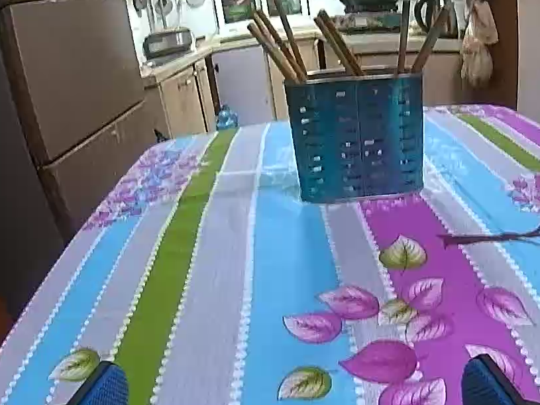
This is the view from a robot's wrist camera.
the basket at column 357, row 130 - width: 14.4 centimeters
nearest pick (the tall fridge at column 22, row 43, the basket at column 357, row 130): the basket
